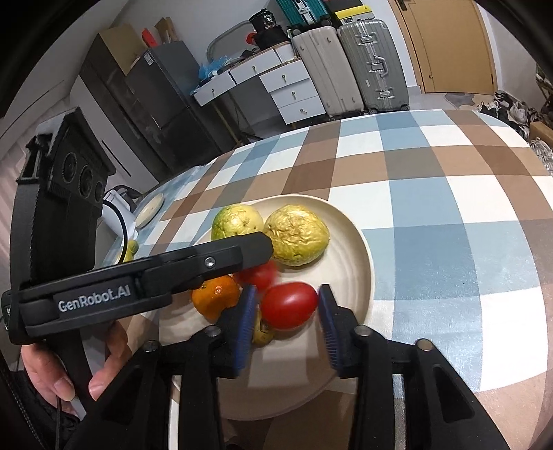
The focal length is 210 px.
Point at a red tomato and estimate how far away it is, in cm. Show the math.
Location: (287, 305)
Edge pixels: (285, 283), (293, 328)
Apparent size = √((293 − 285)² + (328 − 283)²) = 46 px
Actual size ≈ 2.7 cm
Depth = focal length × actual size / apparent size = 210 × 2.7 / 46 = 12.3 cm
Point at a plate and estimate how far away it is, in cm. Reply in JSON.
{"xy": [289, 371], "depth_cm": 12.8}
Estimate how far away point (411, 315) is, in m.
0.12
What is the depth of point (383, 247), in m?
0.17
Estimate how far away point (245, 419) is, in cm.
9.5
